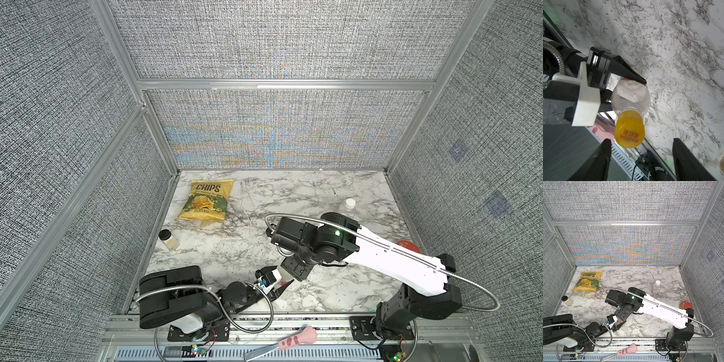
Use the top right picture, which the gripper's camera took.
[request] From the wrist camera, does the orange cap at (629, 135) show up left or right of the gripper?
[reply] left
[request] How much distance separates the camera from the orange cap at (629, 135) (centimetres)? Just the number.
[reply] 9.2
[request] Vertical offset of the orange cap at (629, 135) w.r.t. gripper axis, tool frame. (in centimetres) Just the number. Positive means up.
[reply] +1.1
